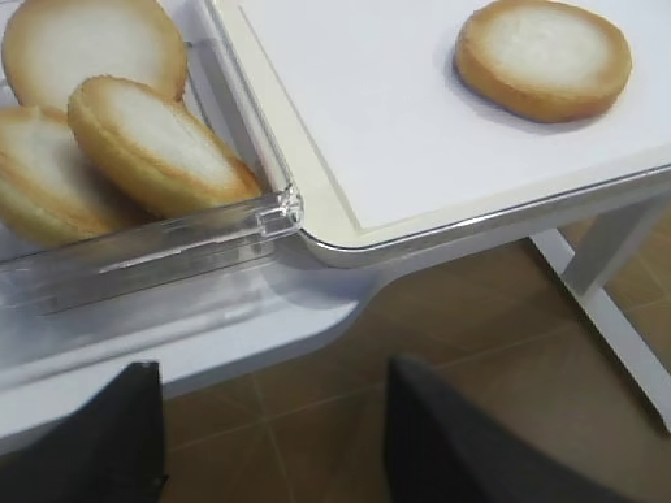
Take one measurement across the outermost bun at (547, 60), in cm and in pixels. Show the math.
True size: about 9.3 cm
Edges: (461, 32), (624, 86)
Size in pixels = sqrt((624 - 461)^2 + (86 - 32)^2) = 172 px
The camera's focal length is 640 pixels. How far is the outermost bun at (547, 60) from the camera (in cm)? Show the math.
Depth = focal length * true size / size in pixels = 640 * 9.3 / 172 = 34.6 cm
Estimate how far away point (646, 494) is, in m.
1.02
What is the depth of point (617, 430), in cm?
107.8
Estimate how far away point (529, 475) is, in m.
0.08
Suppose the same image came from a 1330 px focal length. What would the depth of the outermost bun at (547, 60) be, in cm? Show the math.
Depth = focal length * true size / size in pixels = 1330 * 9.3 / 172 = 71.9 cm
